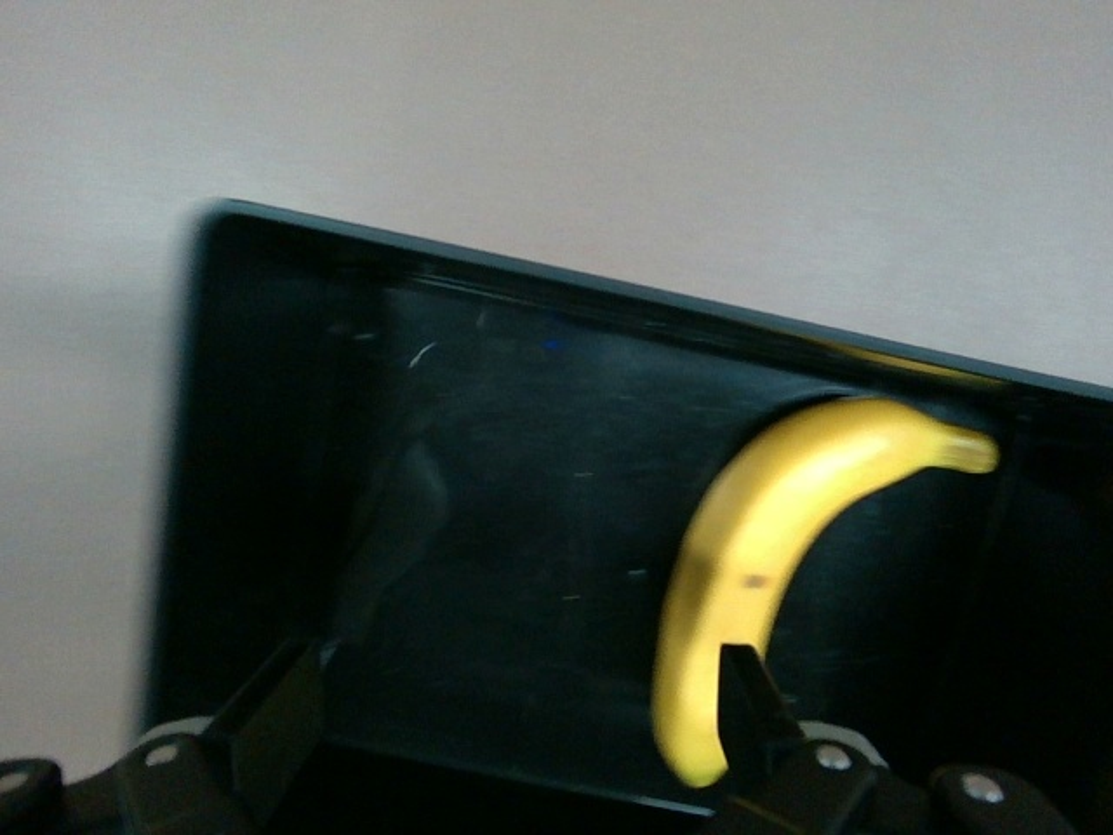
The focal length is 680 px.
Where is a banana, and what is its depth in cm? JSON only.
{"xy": [837, 451], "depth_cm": 25.9}
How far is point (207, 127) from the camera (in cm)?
27.2
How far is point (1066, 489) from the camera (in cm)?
26.7
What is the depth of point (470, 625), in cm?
30.7
